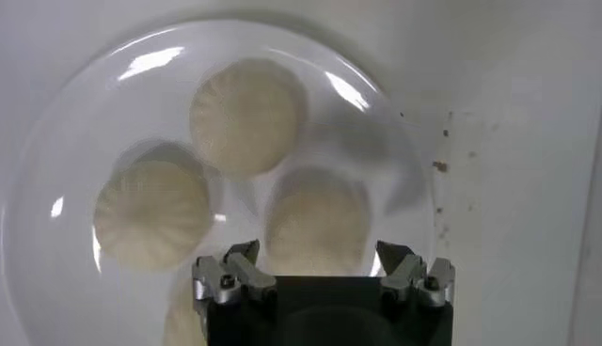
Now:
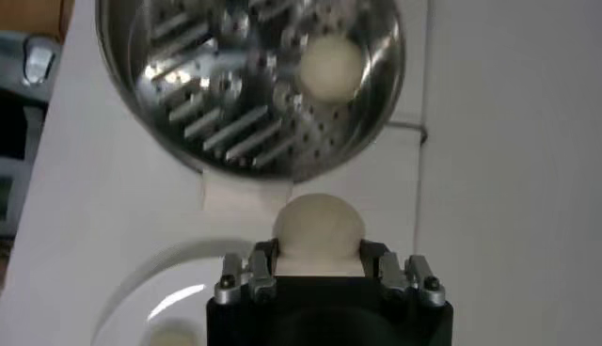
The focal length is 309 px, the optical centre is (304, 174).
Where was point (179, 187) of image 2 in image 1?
out of view
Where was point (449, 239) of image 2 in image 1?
out of view
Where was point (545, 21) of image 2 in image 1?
out of view
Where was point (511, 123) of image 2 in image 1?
out of view
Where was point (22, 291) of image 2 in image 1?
out of view
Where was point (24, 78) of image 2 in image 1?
out of view
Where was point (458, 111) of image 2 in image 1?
out of view
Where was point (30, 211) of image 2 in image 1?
out of view
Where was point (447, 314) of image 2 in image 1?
on the gripper
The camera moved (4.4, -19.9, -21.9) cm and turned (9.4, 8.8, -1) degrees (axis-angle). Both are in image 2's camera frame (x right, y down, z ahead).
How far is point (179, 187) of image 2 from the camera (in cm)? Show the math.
In image 1: out of view, so can't triangulate
Estimated depth ≈ 46.5 cm
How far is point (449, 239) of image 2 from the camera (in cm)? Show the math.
In image 1: out of view, so can't triangulate
Estimated depth ≈ 57.4 cm
